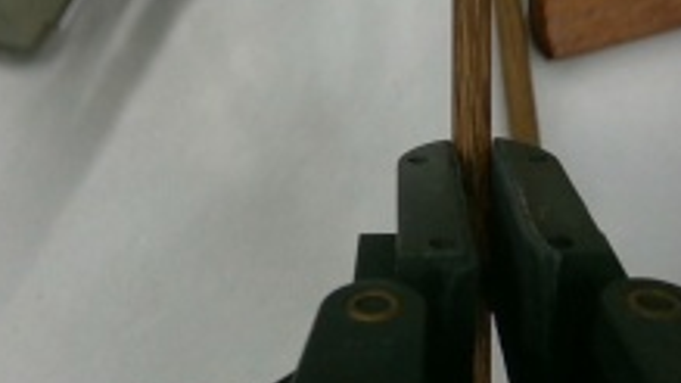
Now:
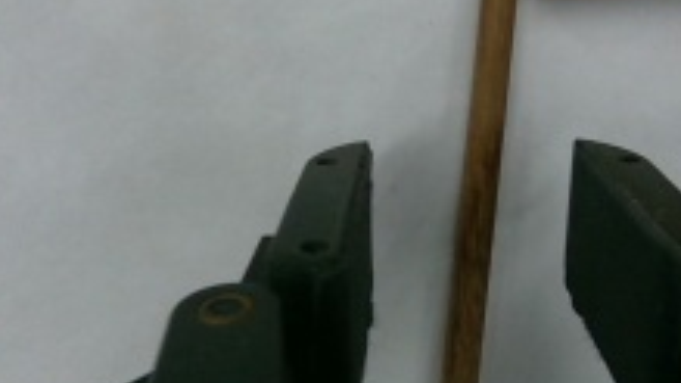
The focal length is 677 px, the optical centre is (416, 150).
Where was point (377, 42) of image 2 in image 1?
[426, 128]
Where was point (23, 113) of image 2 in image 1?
[162, 244]
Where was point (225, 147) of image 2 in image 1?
[322, 239]
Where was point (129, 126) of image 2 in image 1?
[244, 237]
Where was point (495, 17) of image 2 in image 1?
[517, 88]
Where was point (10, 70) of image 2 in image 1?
[147, 212]
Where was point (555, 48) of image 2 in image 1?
[571, 102]
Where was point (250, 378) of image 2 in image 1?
on the gripper
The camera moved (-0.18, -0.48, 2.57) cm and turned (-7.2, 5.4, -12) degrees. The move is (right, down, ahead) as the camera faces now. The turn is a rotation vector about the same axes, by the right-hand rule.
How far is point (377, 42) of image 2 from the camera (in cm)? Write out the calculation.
Match in image 1: (426, 128)
Lens distortion: small
Without the rotation = (426, 128) rotated by (7.2, -5.4, 12) degrees = (376, 38)
Disparity in y = 38 - 42 = -4 px, too small to triangulate
Depth ≈ 12.1 cm
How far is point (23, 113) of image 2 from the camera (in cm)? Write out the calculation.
Match in image 1: (162, 244)
Lens distortion: small
Without the rotation = (162, 244) rotated by (7.2, -5.4, 12) degrees = (82, 97)
Disparity in x = 82 - 23 = 59 px
Pixels from centre = 82 - 416 = -334 px
Depth = (focal length · move right - pixels from centre · move ahead) / disparity = (677 · (-0.18) - (-334) · 2.57) / 59 = (-121.86 - (-858.38)) / 59 = 736.52 / 59 = 12.5 cm
